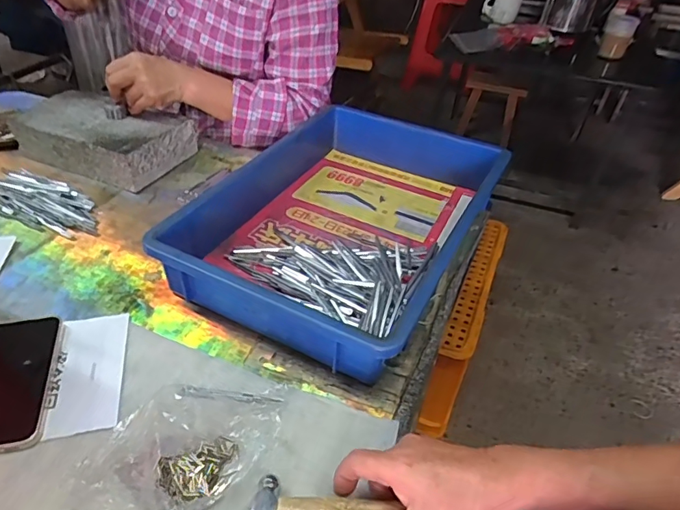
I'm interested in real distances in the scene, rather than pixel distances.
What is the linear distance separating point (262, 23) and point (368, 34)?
1.42 meters

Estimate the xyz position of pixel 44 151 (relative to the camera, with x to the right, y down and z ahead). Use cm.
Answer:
(-44.1, -15.4, 72.2)

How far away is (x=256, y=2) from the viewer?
754mm

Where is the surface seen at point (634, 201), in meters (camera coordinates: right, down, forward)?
(0.906, -0.163, 1.609)

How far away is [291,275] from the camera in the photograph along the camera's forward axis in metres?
0.56

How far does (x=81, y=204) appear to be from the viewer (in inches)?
25.56

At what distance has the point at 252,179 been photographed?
687mm

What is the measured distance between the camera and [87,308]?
1.705 feet

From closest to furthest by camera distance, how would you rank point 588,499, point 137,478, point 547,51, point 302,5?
1. point 588,499
2. point 137,478
3. point 302,5
4. point 547,51

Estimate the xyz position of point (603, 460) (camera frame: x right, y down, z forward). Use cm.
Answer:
(17.2, 13.5, 33.0)

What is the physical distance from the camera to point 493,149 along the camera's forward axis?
2.305ft

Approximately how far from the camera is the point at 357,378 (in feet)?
1.55

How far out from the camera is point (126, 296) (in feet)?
1.76

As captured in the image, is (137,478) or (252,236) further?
(252,236)

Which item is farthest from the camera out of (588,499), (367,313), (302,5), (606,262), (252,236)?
(606,262)

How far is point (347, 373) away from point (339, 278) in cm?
11.4

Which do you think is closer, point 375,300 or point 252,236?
point 375,300

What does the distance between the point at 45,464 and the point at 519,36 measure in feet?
4.23

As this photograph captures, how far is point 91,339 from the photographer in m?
0.48

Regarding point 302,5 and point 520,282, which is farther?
point 520,282

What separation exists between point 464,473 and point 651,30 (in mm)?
1789

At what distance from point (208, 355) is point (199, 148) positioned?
0.42 m

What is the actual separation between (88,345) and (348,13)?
1.85 m
